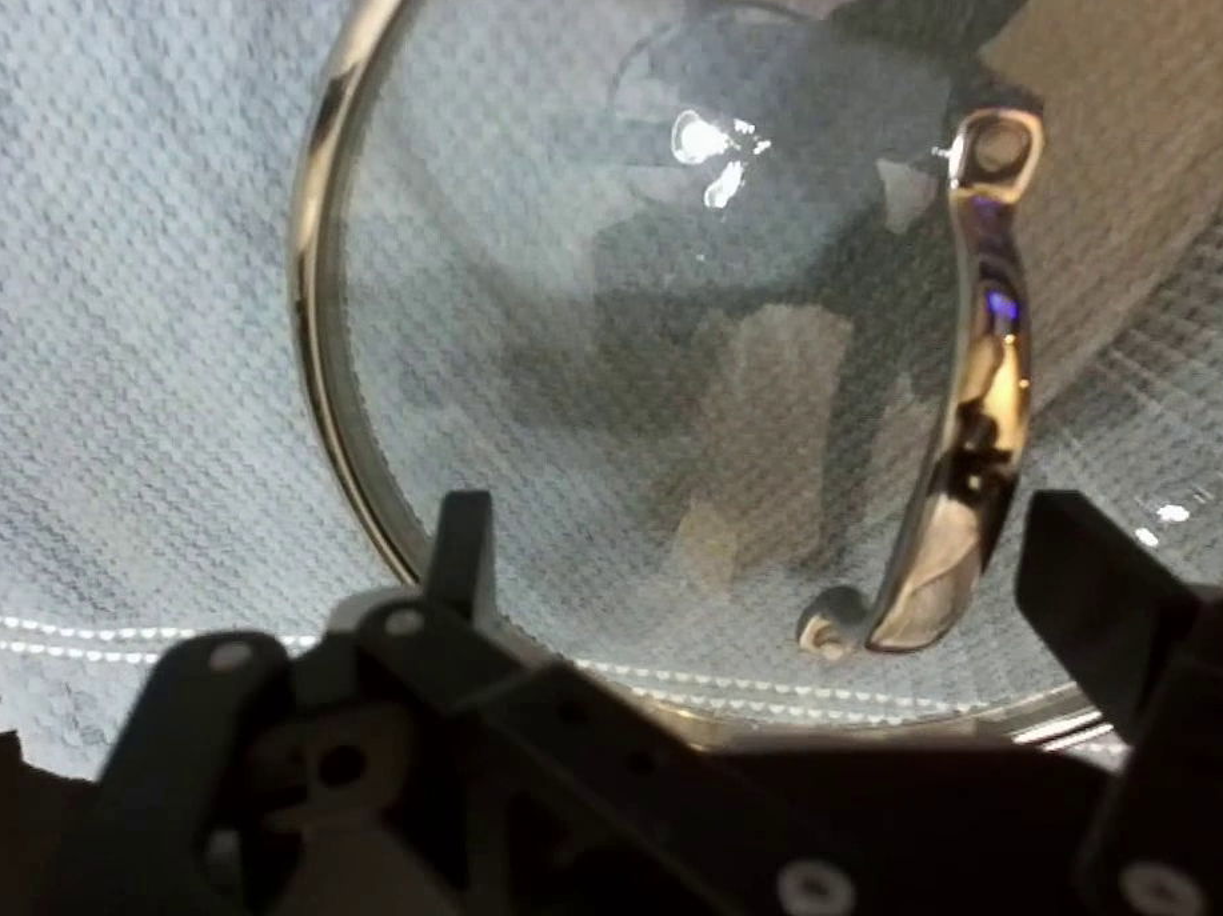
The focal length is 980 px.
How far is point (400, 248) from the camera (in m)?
0.211
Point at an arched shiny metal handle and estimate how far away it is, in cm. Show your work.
Pixel: (962, 498)
Endpoints: (877, 650), (1042, 130)
Apparent size = sqrt((1042 - 877)^2 + (650 - 130)^2) = 546 px
Physical size ≈ 9.2 cm
Depth = focal length * physical size / apparent size = 980 * 9.2 / 546 = 16.5 cm
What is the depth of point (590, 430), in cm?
22.9
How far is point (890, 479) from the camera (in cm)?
23.1
